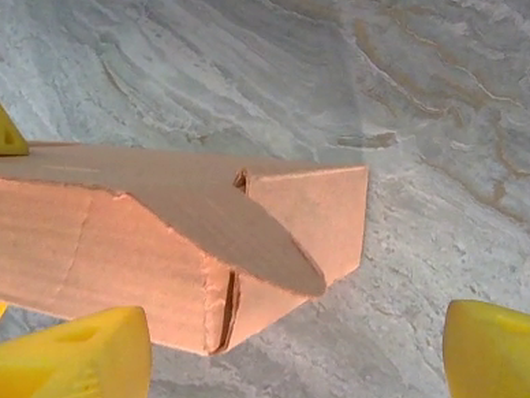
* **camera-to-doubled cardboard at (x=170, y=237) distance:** 4.5 inches
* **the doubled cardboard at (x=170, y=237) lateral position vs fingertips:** left by 1.1 inches
